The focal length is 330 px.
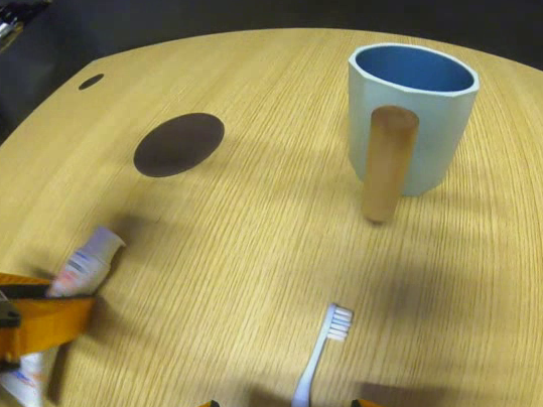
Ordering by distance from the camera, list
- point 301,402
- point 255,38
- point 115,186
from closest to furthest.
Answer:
1. point 301,402
2. point 115,186
3. point 255,38

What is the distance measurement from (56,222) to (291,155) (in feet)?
0.751

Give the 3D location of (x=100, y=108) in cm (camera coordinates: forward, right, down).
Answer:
(39.8, -23.7, -16.7)

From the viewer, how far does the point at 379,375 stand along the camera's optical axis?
0.140m

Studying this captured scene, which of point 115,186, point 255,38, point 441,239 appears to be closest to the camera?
point 441,239

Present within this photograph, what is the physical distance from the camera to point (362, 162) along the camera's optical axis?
0.209 m

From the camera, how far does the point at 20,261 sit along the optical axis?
9.74 inches

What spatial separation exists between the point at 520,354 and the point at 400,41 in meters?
0.442

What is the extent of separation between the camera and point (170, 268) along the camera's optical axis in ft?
0.679

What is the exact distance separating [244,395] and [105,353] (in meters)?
0.103

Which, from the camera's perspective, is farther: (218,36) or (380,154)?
(218,36)

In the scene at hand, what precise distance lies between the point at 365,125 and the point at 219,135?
14.5 centimetres

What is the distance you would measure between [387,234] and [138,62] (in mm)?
526

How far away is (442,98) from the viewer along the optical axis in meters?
0.139

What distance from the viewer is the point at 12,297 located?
6.36 inches

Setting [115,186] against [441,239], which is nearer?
[441,239]

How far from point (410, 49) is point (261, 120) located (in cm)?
15.1

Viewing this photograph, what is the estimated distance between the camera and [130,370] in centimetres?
16.5

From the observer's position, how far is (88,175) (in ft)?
0.975

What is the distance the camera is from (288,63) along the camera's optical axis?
361mm

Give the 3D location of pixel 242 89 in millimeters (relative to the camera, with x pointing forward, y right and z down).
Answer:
(336, -31, -144)

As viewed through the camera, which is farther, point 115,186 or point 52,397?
point 115,186

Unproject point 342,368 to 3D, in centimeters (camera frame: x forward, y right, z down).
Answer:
(14.7, 3.8, 9.6)
